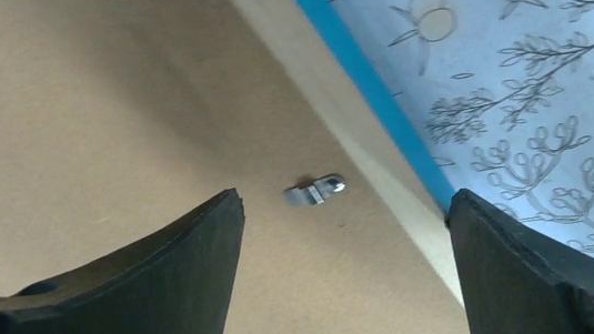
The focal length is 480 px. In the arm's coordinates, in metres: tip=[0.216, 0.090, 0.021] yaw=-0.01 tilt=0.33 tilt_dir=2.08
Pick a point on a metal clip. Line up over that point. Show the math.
Metal clip: pixel (309, 194)
Spot straight below the gripper: (351, 176)
Gap right in the picture ≈ -0.015 m
Gap up in the picture ≈ -0.008 m
Picture right, in the arm's axes = (cos(yaw), sin(yaw)) = (cos(-0.01), sin(-0.01)) = (1.000, -0.010)
Picture up, in the arm's axes = (-sin(yaw), cos(yaw)) = (0.010, 1.000)
Move = gap right × picture right + gap up × picture up = -0.015 × (1.000, -0.010) + (-0.008) × (0.010, 1.000) = (-0.015, -0.008) m
New position = tip + move = (0.216, 0.090) + (-0.015, -0.008) = (0.201, 0.082) m
Distance to move = √((-0.015)² + (-0.008)²) = 0.017 m
Lined up before moving (within 0.02 m)? 0.017 < 0.02, so yes
